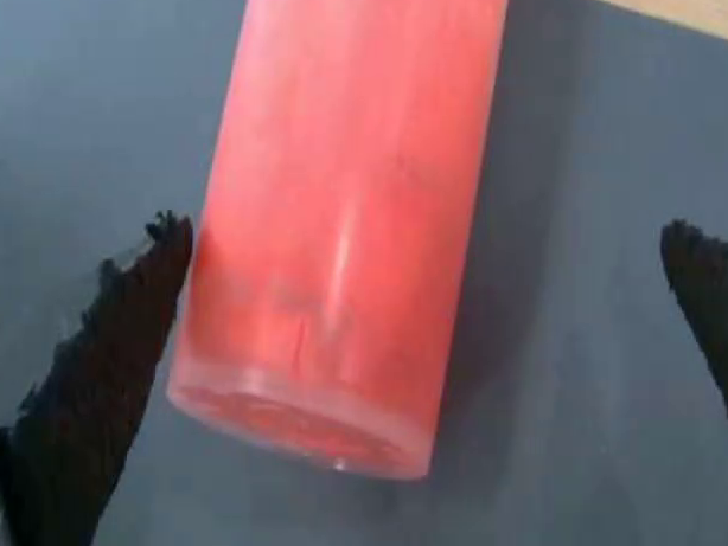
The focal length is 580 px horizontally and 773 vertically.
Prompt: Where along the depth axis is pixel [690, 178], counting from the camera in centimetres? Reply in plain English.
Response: Relative to the camera, pixel [690, 178] sits at a depth of 14.5 centimetres.

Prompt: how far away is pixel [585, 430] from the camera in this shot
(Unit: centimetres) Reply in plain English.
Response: The camera's distance to pixel [585, 430] comes out to 12.9 centimetres.

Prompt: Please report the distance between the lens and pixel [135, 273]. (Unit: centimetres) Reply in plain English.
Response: The estimated depth of pixel [135, 273] from the camera is 10.4 centimetres.

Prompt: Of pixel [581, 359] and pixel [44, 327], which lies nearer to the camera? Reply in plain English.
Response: Between pixel [581, 359] and pixel [44, 327], the one more in the foreground is pixel [44, 327].

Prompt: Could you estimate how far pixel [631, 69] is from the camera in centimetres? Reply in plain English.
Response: Relative to the camera, pixel [631, 69] sits at a depth of 16.1 centimetres.

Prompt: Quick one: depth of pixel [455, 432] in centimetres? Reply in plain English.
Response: The distance between the lens and pixel [455, 432] is 13.5 centimetres.

